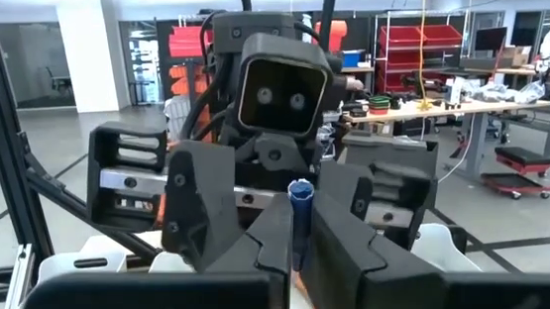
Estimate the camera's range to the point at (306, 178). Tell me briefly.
About 7.1 inches from the camera.
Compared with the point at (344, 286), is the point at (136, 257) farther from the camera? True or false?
True
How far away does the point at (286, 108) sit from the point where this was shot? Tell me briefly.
I'd say 7.1 inches.
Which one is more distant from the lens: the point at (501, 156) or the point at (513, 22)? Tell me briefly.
The point at (513, 22) is deeper.
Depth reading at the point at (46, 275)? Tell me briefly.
I'd estimate 20.1 inches.
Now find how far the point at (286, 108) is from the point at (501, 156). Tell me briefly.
129.7 inches or so.
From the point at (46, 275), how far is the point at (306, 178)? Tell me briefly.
21.5 inches or so.
